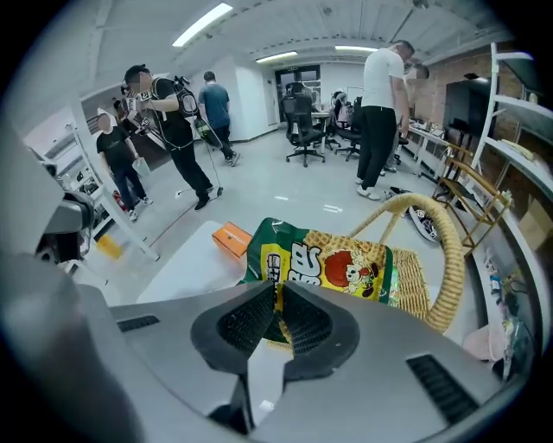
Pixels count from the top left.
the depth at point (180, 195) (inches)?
67.4 inches
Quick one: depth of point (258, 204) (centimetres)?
136.2 centimetres
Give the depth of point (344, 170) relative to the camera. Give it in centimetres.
176.4 centimetres
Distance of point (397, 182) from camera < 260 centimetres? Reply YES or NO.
YES
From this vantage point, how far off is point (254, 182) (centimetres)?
171.6 centimetres
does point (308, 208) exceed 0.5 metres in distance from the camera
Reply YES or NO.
YES
